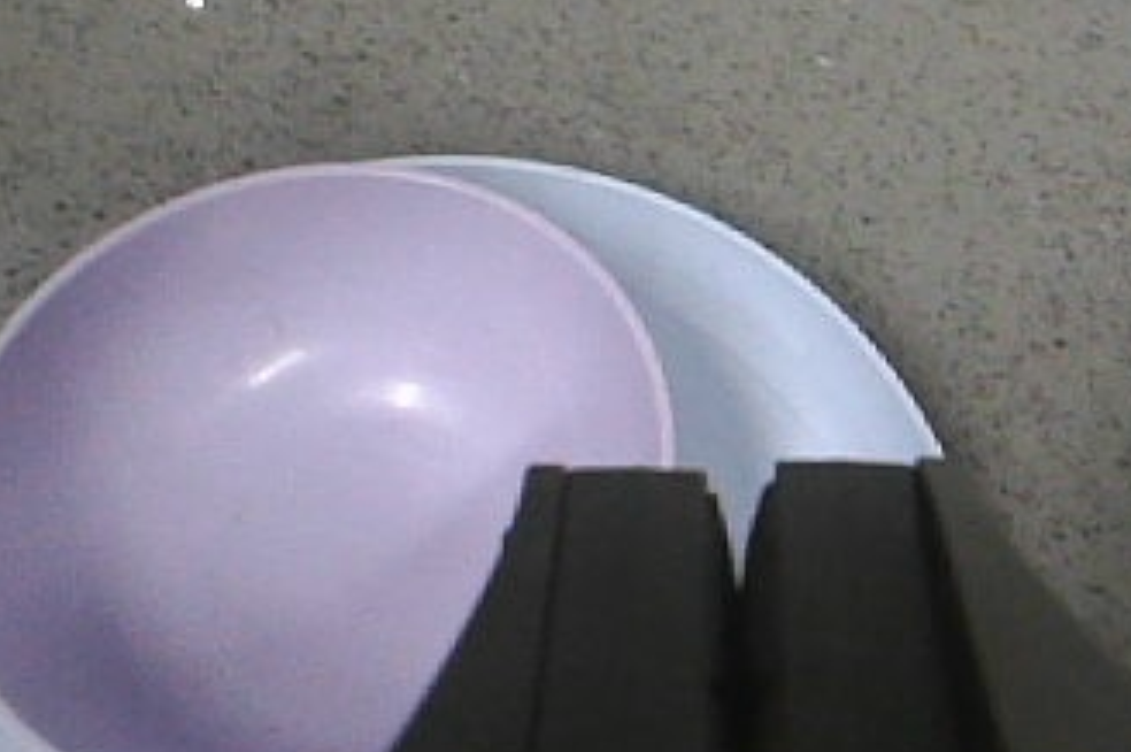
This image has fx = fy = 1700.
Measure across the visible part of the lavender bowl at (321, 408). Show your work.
True size ≈ 13.0 cm
Edge pixels: (24, 728), (511, 205)
Size in pixels = sqrt((511 - 24)^2 + (728 - 205)^2) = 715 px
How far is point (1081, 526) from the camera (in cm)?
38.9
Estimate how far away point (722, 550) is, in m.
0.105
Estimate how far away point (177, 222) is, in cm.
35.0
